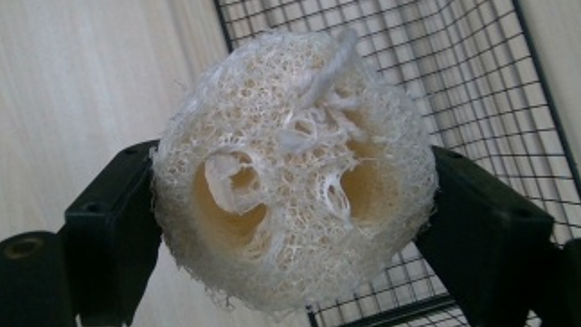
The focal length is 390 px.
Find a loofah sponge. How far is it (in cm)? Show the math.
Location: (294, 171)
Opposite edges: (182, 264), (393, 88)
Apparent span = √((393 − 182)² + (264 − 88)²) = 275 px
Real span ≈ 5.3 cm
Distance from the camera = focal length × real span / apparent span = 390 × 5.3 / 275 = 7.5 cm
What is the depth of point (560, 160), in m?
0.265
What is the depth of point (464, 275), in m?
0.073
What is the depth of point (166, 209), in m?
0.077
